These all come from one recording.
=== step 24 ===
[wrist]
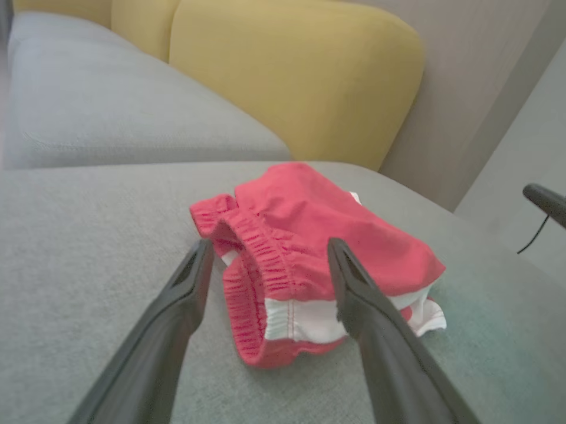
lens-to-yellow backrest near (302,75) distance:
0.749 meters
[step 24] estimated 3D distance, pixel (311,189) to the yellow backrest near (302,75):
0.608 meters
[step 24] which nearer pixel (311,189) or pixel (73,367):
Pixel (73,367)
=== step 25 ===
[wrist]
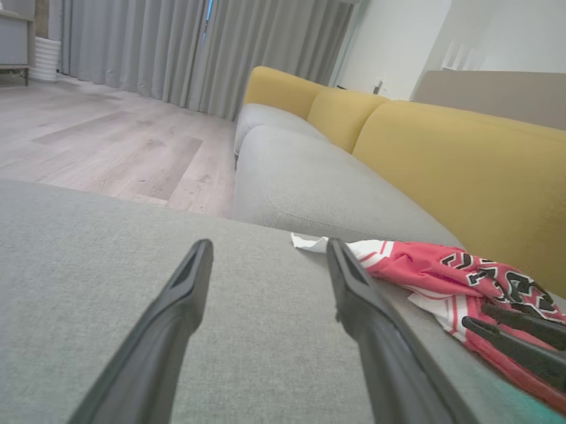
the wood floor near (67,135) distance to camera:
1.478 meters
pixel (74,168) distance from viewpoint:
1.184 meters
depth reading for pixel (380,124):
1.453 meters
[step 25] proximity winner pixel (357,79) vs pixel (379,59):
Pixel (379,59)
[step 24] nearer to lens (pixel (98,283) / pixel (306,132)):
Pixel (98,283)
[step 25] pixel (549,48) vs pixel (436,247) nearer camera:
Pixel (436,247)
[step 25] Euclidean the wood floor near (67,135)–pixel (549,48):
2.378 meters
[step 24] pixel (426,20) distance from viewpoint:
0.823 meters
